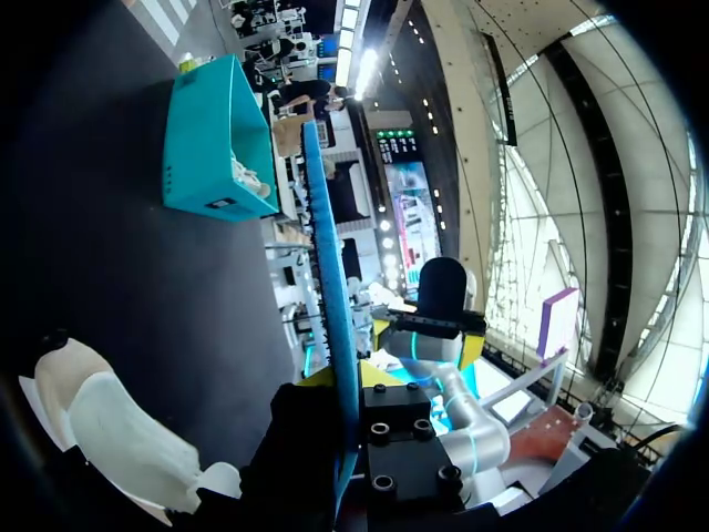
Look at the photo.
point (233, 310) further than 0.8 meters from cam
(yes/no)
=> no
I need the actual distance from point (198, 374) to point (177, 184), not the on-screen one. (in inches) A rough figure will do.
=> 12
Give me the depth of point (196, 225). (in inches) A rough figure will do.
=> 16
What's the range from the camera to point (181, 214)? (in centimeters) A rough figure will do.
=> 34
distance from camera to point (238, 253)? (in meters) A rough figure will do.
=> 0.63
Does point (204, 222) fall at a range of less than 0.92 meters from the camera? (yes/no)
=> yes
